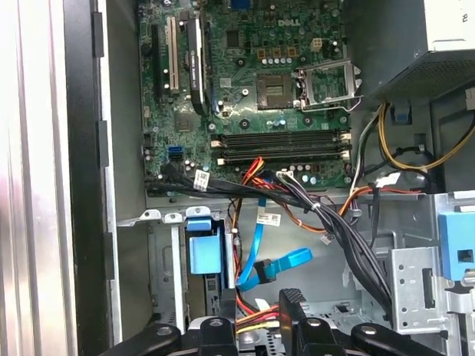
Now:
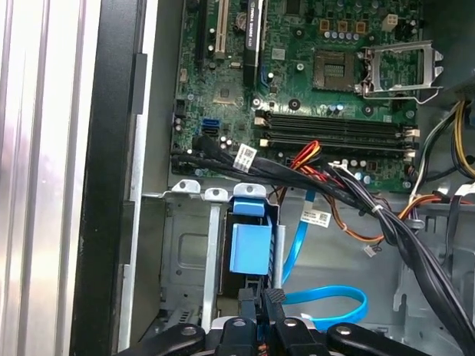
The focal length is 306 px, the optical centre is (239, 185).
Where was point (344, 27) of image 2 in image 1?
[278, 53]
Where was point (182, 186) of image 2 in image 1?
[146, 215]
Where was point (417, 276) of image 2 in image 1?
[347, 258]
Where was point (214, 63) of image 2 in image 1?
[171, 98]
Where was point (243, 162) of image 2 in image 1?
[201, 183]
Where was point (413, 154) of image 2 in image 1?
[347, 155]
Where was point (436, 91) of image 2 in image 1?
[359, 100]
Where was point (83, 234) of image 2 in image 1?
[76, 262]
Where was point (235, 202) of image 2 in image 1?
[189, 222]
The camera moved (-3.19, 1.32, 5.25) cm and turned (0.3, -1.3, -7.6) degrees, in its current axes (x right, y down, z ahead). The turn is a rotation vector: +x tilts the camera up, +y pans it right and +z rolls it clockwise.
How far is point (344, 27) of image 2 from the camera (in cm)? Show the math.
Same point in image 1: (278, 53)
Lens distortion: small
With the camera's turn undone = (278, 53) rotated by (-0.3, 1.3, 7.6) degrees = (302, 61)
Parallax in x = 302 - 344 = -42 px
Pixels from centre = 302 - 239 = 63 px
Depth = (focal length × move right - pixels from centre × move ahead) / parallax = (306 × (-3.19) - 63 × 5.25) / (-42) = (-976.14 - 330.75) / (-42) = -1306.89 / (-42) = 31.1 cm
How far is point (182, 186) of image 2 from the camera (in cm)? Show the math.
Same point in image 1: (146, 215)
Lens distortion: small
With the camera's turn undone = (146, 215) rotated by (-0.3, 1.3, 7.6) degrees = (150, 204)
Parallax in x = 150 - 182 = -32 px
Pixels from centre = 150 - 239 = -89 px
Depth = (focal length × move right - pixels from centre × move ahead) / parallax = (306 × (-3.19) - (-89) × 5.25) / (-32) = (-976.14 - (-467.25)) / (-32) = -508.89 / (-32) = 15.9 cm
